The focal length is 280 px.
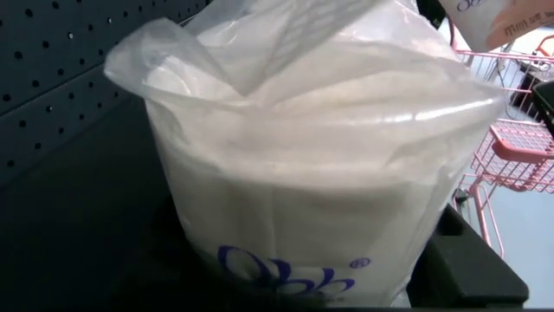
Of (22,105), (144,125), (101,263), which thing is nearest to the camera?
(101,263)

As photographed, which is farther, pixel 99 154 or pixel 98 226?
pixel 99 154

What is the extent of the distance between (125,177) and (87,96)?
0.359ft

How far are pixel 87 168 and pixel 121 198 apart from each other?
5.5 centimetres

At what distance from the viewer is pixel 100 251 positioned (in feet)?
0.675

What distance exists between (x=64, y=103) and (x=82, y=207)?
115mm

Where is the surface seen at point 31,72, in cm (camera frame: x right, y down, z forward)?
(-21.2, -7.8, 24.5)

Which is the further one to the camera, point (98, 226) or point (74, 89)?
point (74, 89)

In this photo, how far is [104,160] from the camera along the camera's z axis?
27.0 cm

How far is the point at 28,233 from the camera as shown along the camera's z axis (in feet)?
0.699

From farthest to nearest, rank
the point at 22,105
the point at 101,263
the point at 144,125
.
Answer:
1. the point at 144,125
2. the point at 22,105
3. the point at 101,263

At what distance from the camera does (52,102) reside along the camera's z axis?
0.266 metres

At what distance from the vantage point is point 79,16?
272mm

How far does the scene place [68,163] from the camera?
10.47 inches

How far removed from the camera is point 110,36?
308mm

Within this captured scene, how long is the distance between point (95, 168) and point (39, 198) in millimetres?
47

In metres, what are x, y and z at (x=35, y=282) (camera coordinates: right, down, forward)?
(-0.158, 0.080, 0.187)

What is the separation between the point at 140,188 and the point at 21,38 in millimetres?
156

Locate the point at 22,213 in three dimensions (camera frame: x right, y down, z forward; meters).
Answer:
(-0.201, 0.041, 0.225)

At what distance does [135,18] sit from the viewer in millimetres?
334

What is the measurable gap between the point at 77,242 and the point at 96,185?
0.187ft

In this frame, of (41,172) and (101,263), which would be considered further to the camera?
(41,172)

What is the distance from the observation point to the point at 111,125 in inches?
12.09
